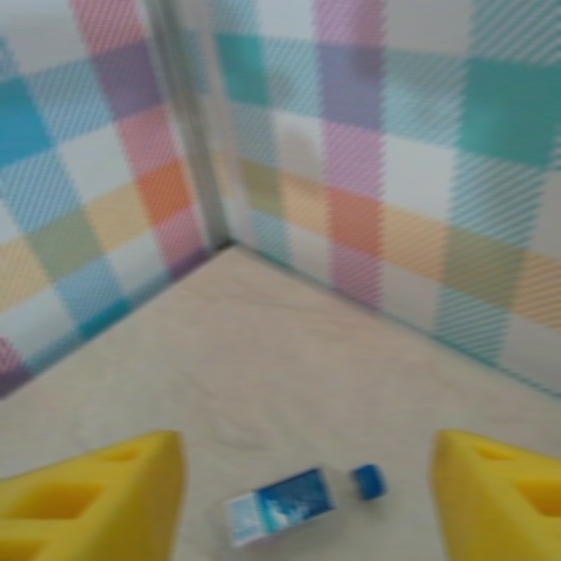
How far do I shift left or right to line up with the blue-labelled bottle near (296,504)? 0.6 centimetres left, approximately.
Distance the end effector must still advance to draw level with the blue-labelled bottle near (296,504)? Looks like 20.6 centimetres.
